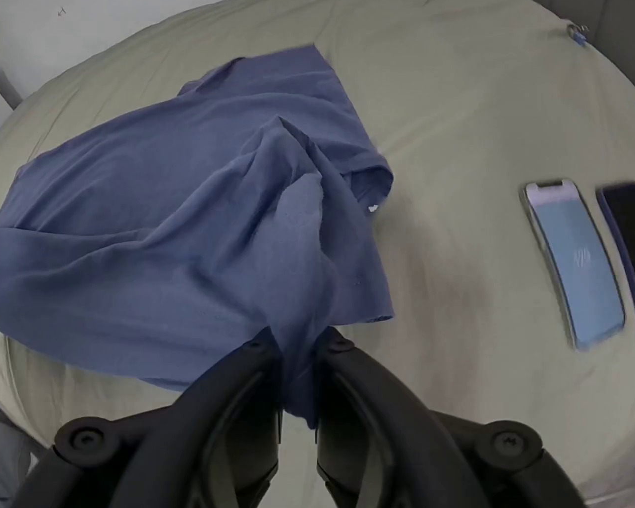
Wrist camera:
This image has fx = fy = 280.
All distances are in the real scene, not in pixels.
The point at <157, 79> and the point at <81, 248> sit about 34.3 centimeters from each other.
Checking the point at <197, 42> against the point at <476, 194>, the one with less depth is the point at <476, 194>.
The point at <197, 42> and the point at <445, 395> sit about 65.6 centimeters from each other.
